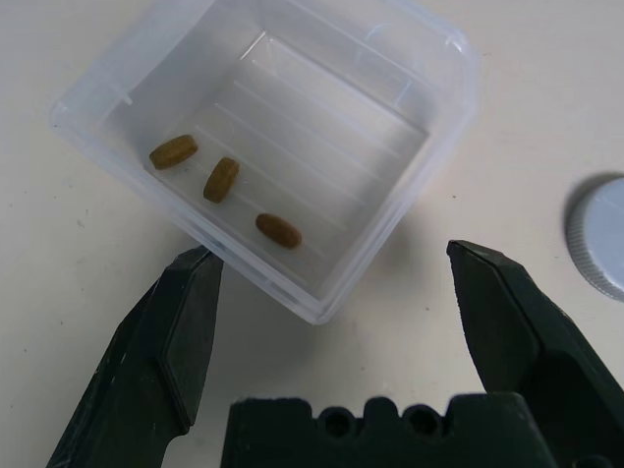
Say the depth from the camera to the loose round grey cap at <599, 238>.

about 147 mm

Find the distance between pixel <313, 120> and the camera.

about 167 mm

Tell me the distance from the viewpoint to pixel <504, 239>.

about 154 mm

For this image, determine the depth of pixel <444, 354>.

about 143 mm

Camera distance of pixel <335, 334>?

about 146 mm

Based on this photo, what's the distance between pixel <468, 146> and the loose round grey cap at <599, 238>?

about 60 mm

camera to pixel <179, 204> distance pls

about 159 mm

